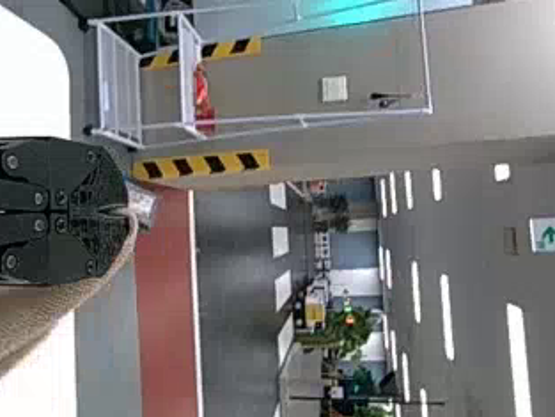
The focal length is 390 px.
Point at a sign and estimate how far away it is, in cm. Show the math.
Pixel: (550, 228)
Edges: (551, 217), (551, 252)
Size in the image = 252 - 217 = 35 px
Physical size ~ 23.7 cm
Distance = focal length * physical size / size in the image = 390 * 23.7 / 35 = 264.1 cm
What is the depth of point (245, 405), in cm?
429.4
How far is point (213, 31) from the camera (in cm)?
211.0
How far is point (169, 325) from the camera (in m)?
2.561
